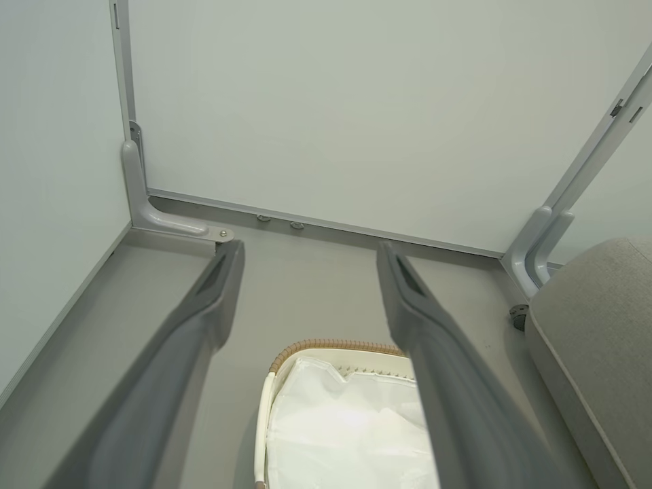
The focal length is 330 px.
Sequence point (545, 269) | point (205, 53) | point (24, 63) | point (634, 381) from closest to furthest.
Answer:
point (24, 63) < point (634, 381) < point (205, 53) < point (545, 269)

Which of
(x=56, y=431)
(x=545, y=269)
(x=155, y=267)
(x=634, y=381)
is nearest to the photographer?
(x=56, y=431)

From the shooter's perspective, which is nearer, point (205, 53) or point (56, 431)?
point (56, 431)

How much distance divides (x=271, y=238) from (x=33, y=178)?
535mm

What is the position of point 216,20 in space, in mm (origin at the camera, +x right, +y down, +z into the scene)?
(-192, -395, 551)

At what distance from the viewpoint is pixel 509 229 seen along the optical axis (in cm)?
87.3

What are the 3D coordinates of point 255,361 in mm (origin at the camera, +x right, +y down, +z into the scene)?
(-126, 208, 586)

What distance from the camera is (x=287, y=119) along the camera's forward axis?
669mm

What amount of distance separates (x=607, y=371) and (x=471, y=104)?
20.31 inches

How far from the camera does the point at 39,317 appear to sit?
1.364ft

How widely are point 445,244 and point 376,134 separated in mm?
364

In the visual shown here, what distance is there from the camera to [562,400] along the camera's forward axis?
60.6cm

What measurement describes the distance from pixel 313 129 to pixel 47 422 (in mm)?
665

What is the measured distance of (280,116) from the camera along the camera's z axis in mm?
665

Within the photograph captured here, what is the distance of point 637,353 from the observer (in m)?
0.489

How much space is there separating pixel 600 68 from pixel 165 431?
2.923 feet

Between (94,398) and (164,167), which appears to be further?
(164,167)

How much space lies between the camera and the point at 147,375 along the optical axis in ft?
0.201

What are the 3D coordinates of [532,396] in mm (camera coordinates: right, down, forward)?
(405, 301, 679)

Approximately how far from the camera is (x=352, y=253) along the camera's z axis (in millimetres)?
882

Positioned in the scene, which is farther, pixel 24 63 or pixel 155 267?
pixel 155 267

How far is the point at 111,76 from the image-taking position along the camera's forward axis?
0.475 meters

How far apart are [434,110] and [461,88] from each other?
0.061m
